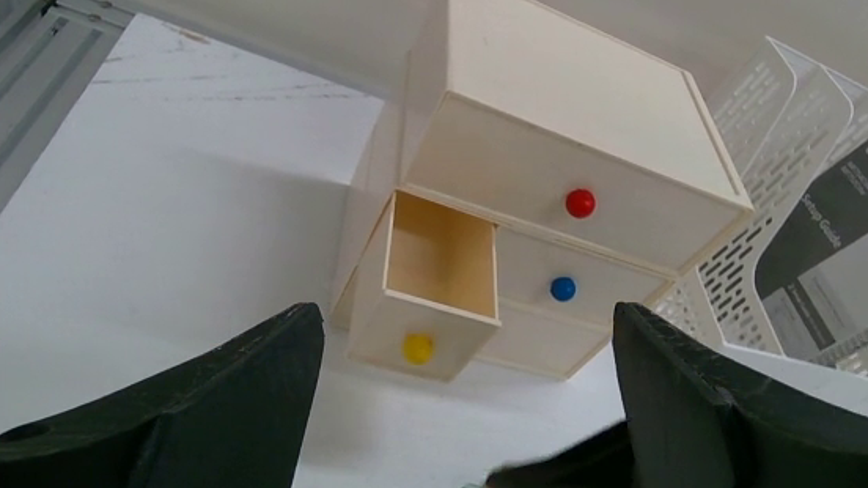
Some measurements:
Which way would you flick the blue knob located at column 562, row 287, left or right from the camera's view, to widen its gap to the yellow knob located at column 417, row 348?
Right.
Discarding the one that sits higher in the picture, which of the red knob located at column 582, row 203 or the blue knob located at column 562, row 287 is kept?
The blue knob.
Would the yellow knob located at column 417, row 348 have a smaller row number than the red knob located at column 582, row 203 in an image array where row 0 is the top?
No.
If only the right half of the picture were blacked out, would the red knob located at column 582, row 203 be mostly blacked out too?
Yes.
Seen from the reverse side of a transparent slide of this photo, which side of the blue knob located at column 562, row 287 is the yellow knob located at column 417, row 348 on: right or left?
Right.
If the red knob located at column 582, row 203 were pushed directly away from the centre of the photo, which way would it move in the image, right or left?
Right.
